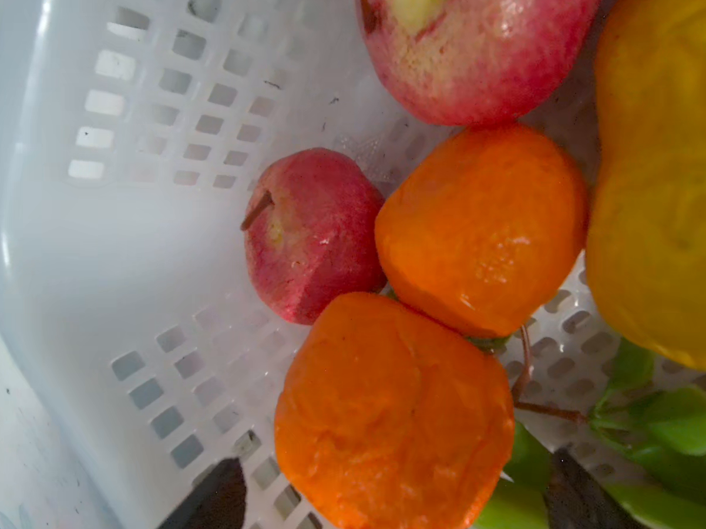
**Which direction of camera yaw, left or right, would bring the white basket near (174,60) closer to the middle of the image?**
left

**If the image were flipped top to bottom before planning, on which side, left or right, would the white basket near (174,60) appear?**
left

